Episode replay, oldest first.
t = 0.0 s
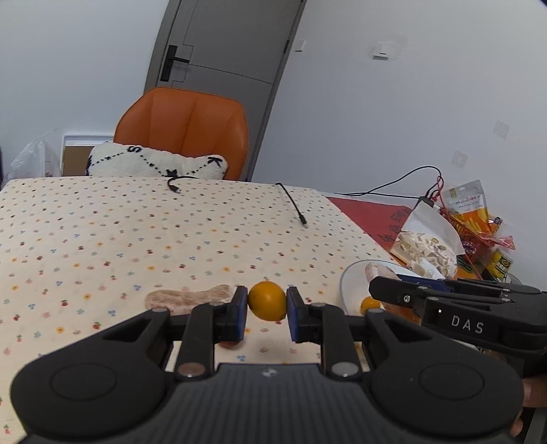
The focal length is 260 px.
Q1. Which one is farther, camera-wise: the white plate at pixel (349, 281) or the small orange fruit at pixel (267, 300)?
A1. The white plate

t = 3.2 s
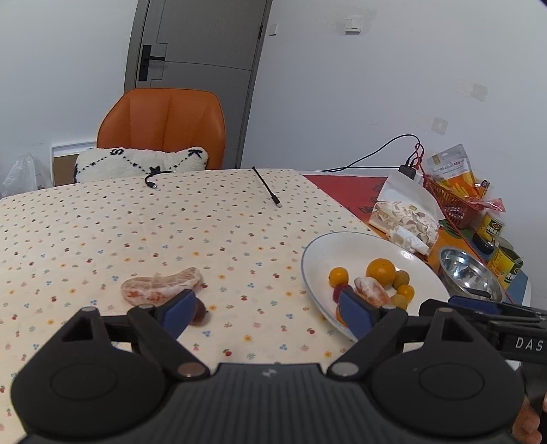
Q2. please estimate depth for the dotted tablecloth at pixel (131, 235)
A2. 32.2 centimetres

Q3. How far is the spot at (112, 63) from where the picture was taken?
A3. 112.2 centimetres

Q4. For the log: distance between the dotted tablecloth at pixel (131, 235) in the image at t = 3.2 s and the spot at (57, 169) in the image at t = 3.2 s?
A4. 142.7 centimetres

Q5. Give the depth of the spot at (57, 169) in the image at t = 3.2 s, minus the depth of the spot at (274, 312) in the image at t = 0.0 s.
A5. 102.0 centimetres

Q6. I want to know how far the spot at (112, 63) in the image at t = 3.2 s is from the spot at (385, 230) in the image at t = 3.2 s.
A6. 164.2 centimetres

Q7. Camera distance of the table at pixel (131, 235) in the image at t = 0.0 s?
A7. 30.1 centimetres

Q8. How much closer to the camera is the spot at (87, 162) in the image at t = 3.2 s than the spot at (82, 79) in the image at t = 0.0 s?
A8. 36.1 centimetres

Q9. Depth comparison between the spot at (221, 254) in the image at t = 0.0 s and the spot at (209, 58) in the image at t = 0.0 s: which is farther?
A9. The spot at (209, 58) in the image at t = 0.0 s

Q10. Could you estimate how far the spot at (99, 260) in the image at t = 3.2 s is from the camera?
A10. 26.6 centimetres

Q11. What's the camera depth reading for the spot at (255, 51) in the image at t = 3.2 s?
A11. 154.9 centimetres

